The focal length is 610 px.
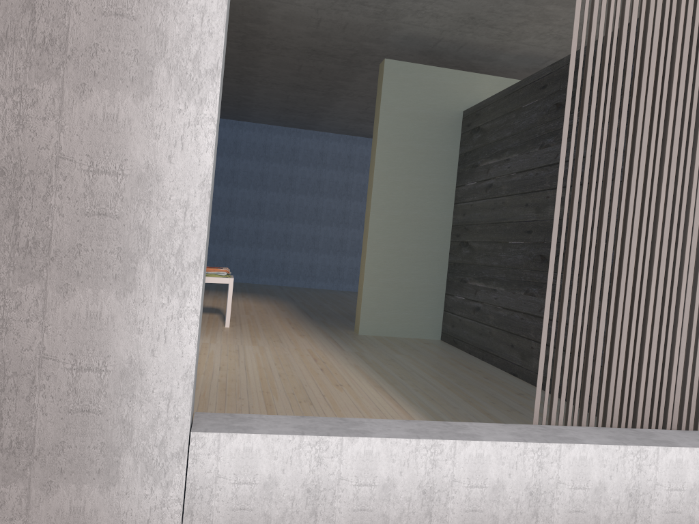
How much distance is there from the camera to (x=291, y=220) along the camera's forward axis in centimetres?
1062

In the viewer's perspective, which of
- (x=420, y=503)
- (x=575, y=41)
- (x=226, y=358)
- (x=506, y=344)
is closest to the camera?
(x=420, y=503)

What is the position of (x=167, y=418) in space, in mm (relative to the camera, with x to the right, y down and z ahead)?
(-473, 408, 1575)

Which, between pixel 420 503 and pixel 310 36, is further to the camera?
pixel 310 36

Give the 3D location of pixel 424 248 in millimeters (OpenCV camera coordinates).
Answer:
(700, -123, 5615)

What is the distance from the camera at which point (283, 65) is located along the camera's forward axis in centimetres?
687

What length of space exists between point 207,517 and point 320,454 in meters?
0.34

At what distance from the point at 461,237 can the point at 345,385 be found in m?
2.39

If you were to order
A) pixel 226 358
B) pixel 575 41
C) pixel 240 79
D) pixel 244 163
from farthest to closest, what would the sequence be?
1. pixel 244 163
2. pixel 240 79
3. pixel 226 358
4. pixel 575 41

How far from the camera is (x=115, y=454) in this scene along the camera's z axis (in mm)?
1553

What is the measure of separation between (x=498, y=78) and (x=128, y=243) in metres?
4.88

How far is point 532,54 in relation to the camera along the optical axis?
574 centimetres

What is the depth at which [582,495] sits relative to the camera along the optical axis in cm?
183

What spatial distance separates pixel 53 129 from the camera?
149 centimetres

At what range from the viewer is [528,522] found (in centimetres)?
180

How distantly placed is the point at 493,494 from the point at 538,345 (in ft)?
7.58

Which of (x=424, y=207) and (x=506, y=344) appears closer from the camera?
(x=506, y=344)

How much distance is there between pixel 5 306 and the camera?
1.49m

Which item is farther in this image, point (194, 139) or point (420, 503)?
point (420, 503)

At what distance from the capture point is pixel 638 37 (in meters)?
2.04

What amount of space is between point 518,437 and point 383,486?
44cm

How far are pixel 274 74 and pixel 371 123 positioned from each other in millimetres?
2582

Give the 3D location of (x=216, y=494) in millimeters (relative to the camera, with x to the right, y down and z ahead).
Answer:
(-354, 620, 1615)
